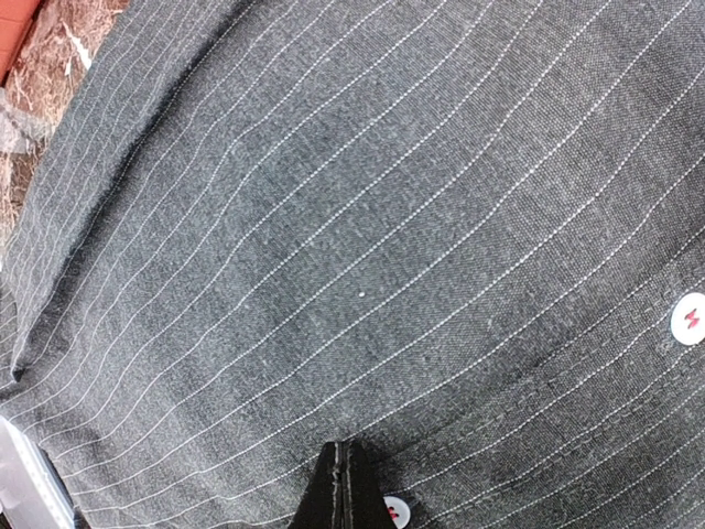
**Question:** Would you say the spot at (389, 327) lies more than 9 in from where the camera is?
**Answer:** no

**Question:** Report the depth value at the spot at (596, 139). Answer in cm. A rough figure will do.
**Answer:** about 7 cm

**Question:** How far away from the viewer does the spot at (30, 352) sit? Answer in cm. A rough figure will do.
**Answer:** about 15 cm

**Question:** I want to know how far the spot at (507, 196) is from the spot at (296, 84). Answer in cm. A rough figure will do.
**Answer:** about 6 cm

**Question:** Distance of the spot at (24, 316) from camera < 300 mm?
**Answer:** yes

